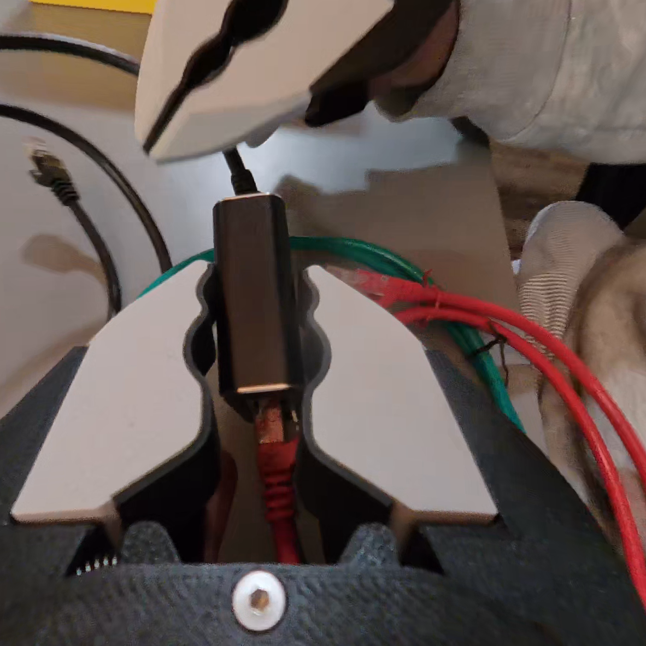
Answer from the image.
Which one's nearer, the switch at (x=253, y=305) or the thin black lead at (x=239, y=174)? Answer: the switch
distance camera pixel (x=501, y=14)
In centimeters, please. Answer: ~22.7 centimeters
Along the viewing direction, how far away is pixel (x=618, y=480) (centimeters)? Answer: ~19.2 centimeters
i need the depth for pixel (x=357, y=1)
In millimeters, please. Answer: ~139 millimeters
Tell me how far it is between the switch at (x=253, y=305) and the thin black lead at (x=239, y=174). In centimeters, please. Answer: ~6.5 centimeters
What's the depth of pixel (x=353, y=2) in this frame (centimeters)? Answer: ~13.9 centimeters
